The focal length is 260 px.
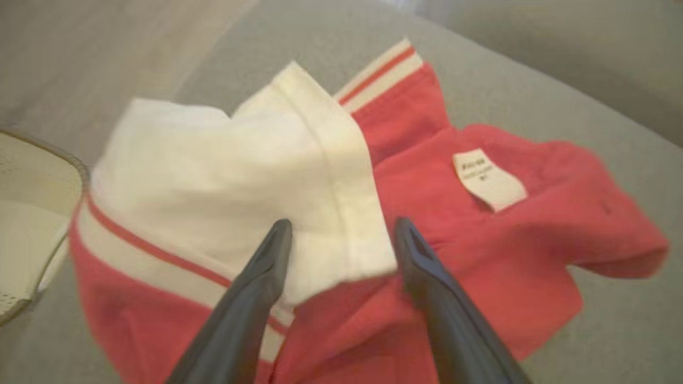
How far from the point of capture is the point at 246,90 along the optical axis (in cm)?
16.5

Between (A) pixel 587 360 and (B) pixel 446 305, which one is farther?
(A) pixel 587 360

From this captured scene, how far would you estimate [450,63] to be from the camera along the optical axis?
205 millimetres

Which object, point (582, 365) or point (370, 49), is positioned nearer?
point (582, 365)

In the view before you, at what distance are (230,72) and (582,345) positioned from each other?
0.273 metres

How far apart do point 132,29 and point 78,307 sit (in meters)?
0.754

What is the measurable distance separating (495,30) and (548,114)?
0.840 feet

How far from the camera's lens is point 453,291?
7.1 cm

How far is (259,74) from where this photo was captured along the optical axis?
17.0 centimetres

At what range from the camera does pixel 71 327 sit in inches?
4.52

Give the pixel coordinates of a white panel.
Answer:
(213,176)

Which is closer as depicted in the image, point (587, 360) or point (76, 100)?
point (587, 360)

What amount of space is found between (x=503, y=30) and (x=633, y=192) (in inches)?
11.90

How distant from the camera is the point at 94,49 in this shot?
550 mm

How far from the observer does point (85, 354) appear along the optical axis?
11.1 cm

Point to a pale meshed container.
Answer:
(26,224)

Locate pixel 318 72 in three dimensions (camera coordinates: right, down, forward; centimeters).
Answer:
(-1.7, -9.0, 17.8)

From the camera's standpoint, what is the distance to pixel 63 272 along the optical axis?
0.124 meters

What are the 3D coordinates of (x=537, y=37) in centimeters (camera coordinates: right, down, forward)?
(28.0, -23.9, 36.2)

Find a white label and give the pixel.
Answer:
(489,179)
